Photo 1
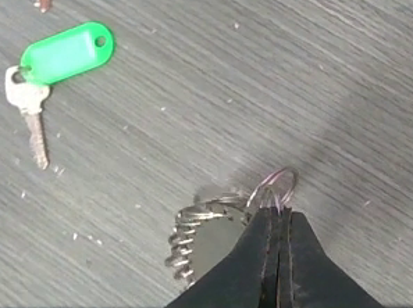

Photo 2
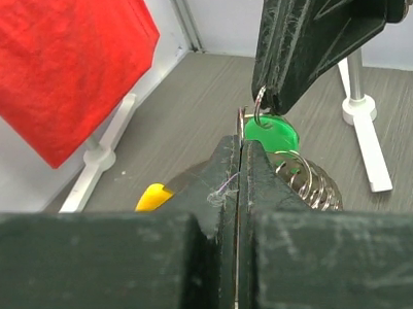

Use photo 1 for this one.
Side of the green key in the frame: left.
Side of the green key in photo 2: right.
